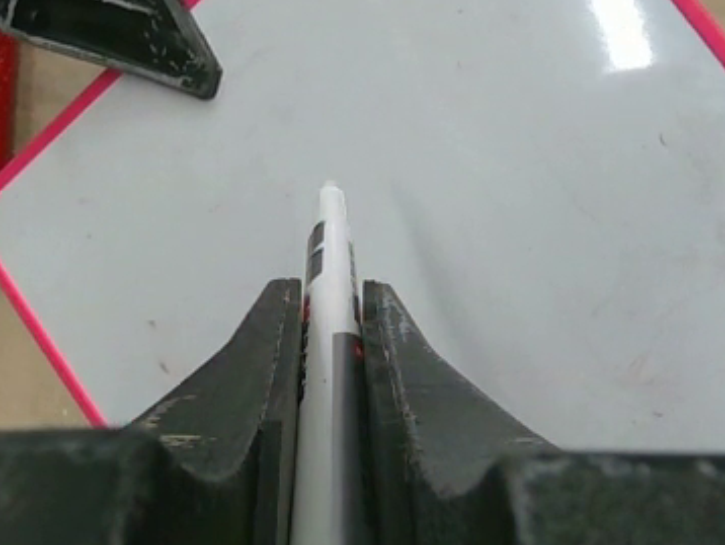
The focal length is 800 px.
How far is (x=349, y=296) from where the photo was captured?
5.61 inches

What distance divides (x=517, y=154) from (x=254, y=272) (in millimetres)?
105

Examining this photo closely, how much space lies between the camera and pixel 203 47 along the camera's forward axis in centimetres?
28.0

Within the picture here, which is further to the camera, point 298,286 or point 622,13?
point 622,13

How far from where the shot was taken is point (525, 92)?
0.254 metres

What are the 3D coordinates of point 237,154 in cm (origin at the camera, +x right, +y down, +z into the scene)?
(-4.6, -4.3, 28.8)

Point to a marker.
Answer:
(327, 236)

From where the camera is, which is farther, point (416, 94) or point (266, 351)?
point (416, 94)

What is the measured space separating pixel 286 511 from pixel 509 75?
19.2cm

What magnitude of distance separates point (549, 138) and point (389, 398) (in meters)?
0.180

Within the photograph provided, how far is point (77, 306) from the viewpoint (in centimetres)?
32.3

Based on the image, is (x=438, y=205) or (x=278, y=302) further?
(x=438, y=205)

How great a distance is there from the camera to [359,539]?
9.4cm

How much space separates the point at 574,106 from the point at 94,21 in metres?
0.174

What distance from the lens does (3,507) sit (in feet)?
0.108

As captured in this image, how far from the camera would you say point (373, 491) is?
101 mm

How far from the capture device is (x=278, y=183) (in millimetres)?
285

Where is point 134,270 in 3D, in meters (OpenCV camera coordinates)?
(-0.089, -0.001, 0.311)
